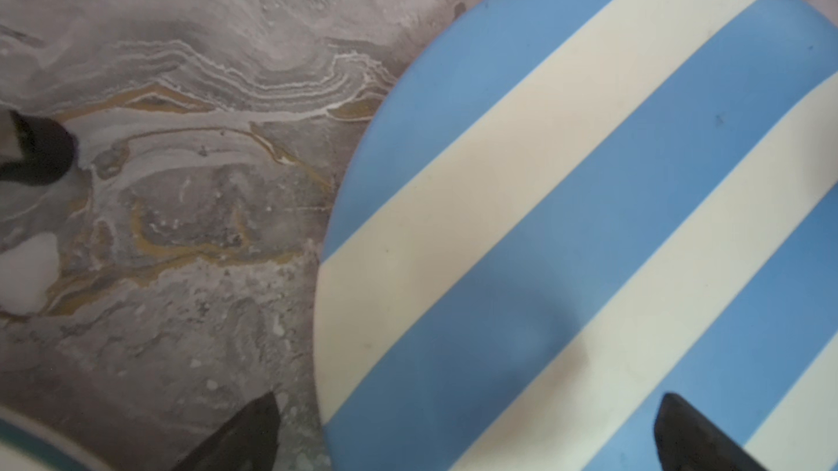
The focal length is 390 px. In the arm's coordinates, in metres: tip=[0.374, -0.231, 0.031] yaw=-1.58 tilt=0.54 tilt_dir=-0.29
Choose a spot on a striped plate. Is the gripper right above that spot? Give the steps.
Striped plate: at (638, 203)
Spot straight below the gripper: (453, 389)
Gap right in the picture ~ 0.059 m
Gap up in the picture ~ 0.049 m
Picture right, in the arm's axes = (cos(yaw), sin(yaw)) = (cos(-1.58), sin(-1.58)) = (-0.009, -1.000)
Picture up, in the arm's axes = (-sin(yaw), cos(yaw)) = (1.000, -0.009)
Move = gap right * picture right + gap up * picture up = 0.059 * (-0.009, -1.000) + 0.049 * (1.000, -0.009) = (0.048, -0.059) m
New position = tip + move = (0.374, -0.231) + (0.048, -0.059) = (0.422, -0.290) m
Distance to move = sqrt(0.048**2 + (-0.059)**2) = 0.076 m
Lined up (within 0.02 m)? 0.076 >= 0.02, so no
